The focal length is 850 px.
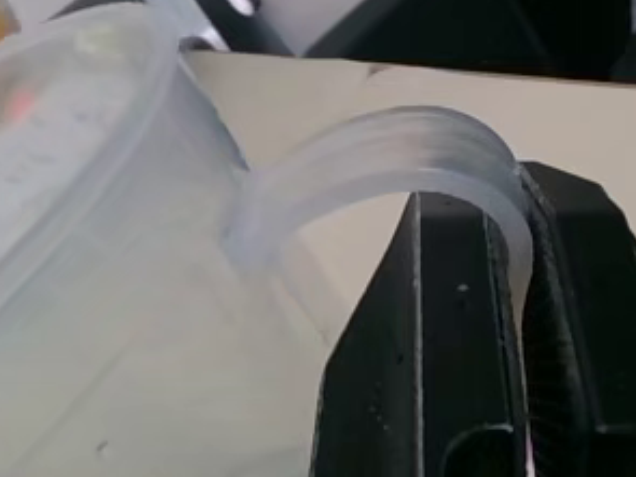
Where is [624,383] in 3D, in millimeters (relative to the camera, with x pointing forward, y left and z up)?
(61, -23, -11)

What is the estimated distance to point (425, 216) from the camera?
78 mm

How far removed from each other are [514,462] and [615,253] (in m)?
0.021

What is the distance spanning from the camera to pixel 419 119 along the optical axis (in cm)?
9.0

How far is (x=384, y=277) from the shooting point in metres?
0.073

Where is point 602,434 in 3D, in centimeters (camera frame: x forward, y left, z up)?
(5.9, -2.0, -1.4)

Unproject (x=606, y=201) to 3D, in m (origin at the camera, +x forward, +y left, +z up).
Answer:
(0.078, -0.027, 0.003)

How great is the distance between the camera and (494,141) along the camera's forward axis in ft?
0.293

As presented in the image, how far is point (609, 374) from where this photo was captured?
0.202 feet

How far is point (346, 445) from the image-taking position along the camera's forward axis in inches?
2.42

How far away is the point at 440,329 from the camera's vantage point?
6.6 cm

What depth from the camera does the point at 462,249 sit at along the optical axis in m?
0.074

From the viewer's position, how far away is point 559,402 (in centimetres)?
6.5
